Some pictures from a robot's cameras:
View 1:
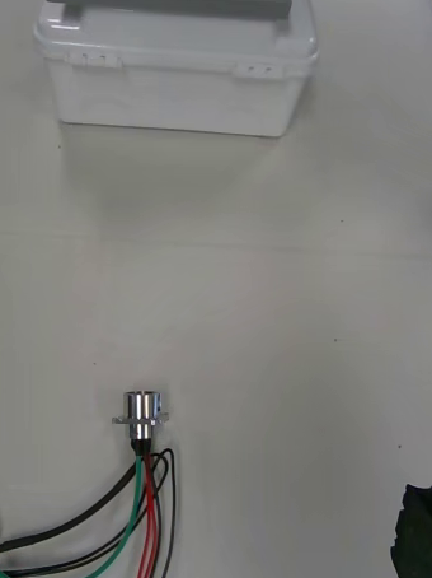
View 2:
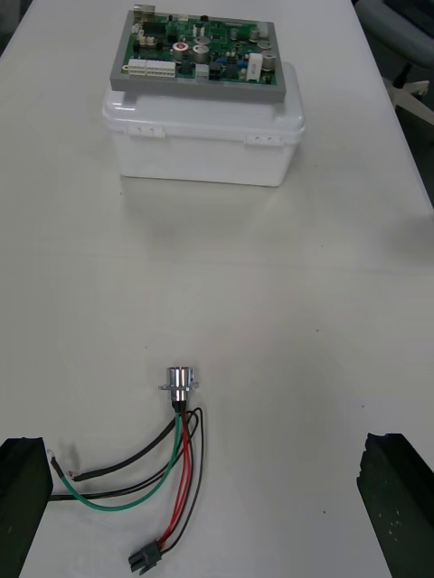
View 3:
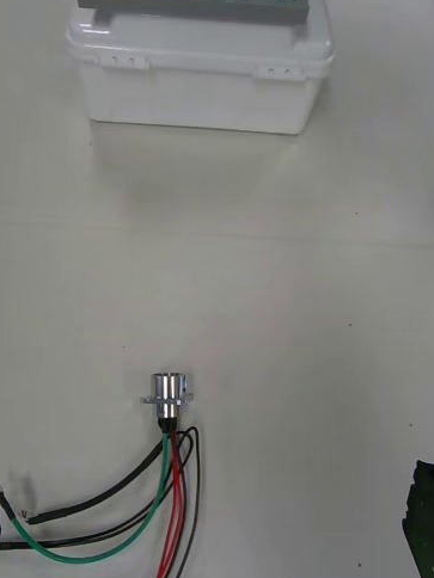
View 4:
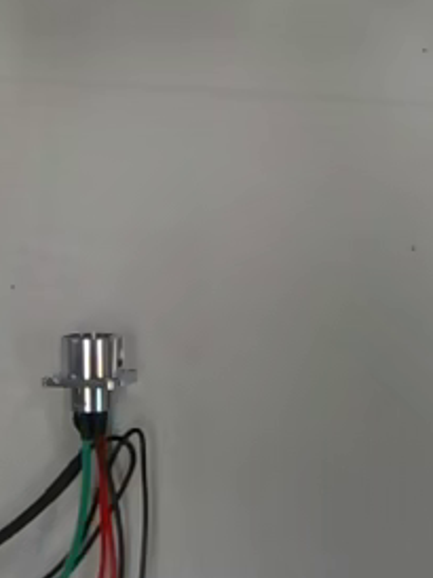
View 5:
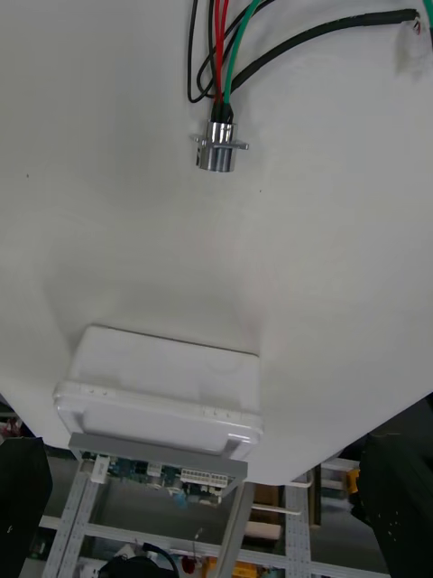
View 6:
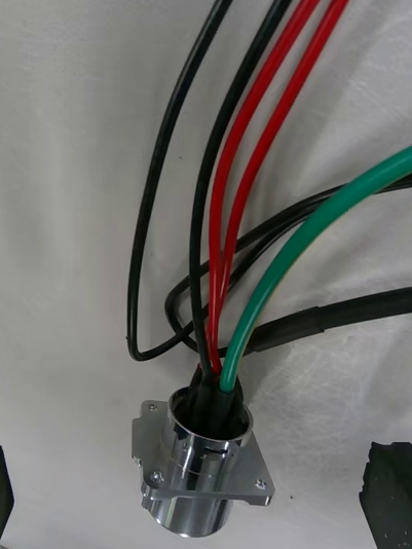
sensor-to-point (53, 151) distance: 9 centimeters
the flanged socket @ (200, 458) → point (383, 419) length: 5 centimeters
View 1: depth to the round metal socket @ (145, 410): 36 centimeters
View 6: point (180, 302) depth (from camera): 11 centimeters
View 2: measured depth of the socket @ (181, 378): 36 centimeters
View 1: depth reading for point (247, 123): 51 centimeters
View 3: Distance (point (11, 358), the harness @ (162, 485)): 16 centimeters
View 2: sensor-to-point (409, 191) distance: 56 centimeters
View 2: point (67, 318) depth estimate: 40 centimeters
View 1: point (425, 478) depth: 38 centimeters
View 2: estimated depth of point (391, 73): 171 centimeters
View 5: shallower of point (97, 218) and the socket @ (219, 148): the socket @ (219, 148)
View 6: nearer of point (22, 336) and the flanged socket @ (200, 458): the flanged socket @ (200, 458)
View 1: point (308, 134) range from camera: 55 centimeters
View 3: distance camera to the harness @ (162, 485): 34 centimeters
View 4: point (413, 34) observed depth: 48 centimeters
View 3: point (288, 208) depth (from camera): 48 centimeters
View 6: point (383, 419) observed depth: 11 centimeters
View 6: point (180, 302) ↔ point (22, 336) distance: 7 centimeters
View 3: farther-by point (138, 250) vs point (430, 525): 34 centimeters
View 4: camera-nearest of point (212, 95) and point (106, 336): point (106, 336)
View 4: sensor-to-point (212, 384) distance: 39 centimeters
